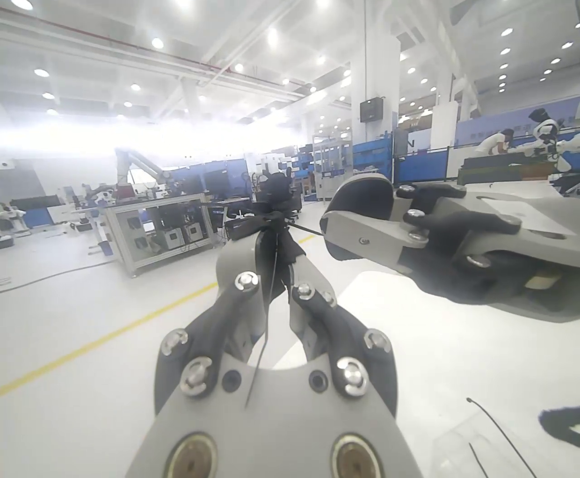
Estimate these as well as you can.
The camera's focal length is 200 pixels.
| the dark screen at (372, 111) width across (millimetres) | 688 |
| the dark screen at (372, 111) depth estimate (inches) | 248 |
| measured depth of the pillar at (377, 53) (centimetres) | 614 |
